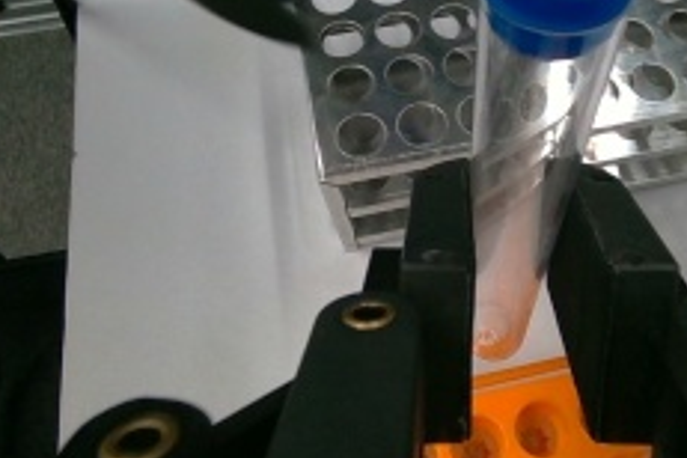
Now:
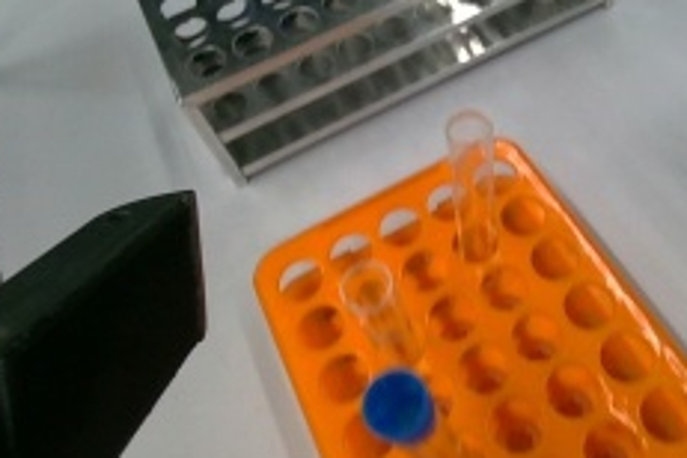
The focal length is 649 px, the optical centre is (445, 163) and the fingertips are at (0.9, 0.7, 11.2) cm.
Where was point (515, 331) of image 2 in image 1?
out of view
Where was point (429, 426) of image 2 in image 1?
out of view
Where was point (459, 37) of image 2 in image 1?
[660, 157]
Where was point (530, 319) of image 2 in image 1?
out of view
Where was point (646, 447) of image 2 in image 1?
out of view
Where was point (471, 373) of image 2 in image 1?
out of view
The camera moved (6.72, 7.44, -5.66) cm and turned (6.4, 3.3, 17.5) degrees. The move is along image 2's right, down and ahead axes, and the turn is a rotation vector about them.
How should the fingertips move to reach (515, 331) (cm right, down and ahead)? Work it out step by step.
Match in image 1: out of view, so can't triangulate
Estimated depth ≈ 23.6 cm
Right of the camera = (x − centre x) × depth / focal length = (515 − 445) × 23.6 / 649 = 2.5 cm
Down from the camera = (y − centre y) × depth / focal length = (331 − 163) × 23.6 / 649 = 6.1 cm
From the fingertips = (right, down, depth) − fingertips = (2.5, 6.1, 23.6) − (0.9, 0.7, 11.2) = (1.6, 5.4, 12.4) cm
If I closed now, would that point be between the fingertips? no
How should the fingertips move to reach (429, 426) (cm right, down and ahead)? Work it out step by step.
Match in image 1: out of view, so can't triangulate
Estimated depth ≈ 15.6 cm
Right of the camera = (x − centre x) × depth / focal length = (429 − 445) × 15.6 / 649 = -0.4 cm
Down from the camera = (y − centre y) × depth / focal length = (426 − 163) × 15.6 / 649 = 6.3 cm
From the fingertips = (right, down, depth) − fingertips = (-0.4, 6.3, 15.6) − (0.9, 0.7, 11.2) = (-1.3, 5.6, 4.4) cm
If I closed now, would that point be between the fingertips? no
